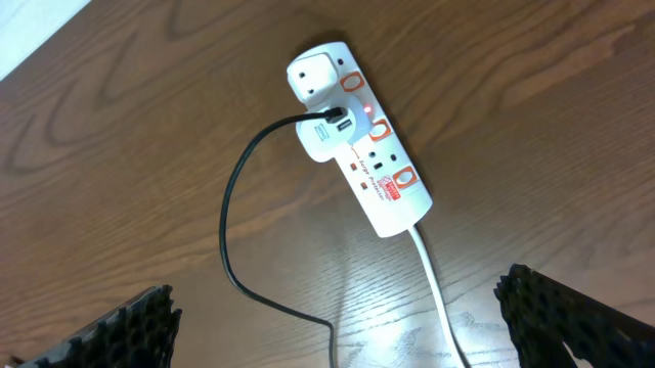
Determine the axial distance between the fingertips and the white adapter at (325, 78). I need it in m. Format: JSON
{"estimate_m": 0.269}
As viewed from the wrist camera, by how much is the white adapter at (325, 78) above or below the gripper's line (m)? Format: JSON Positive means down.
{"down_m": -0.029}
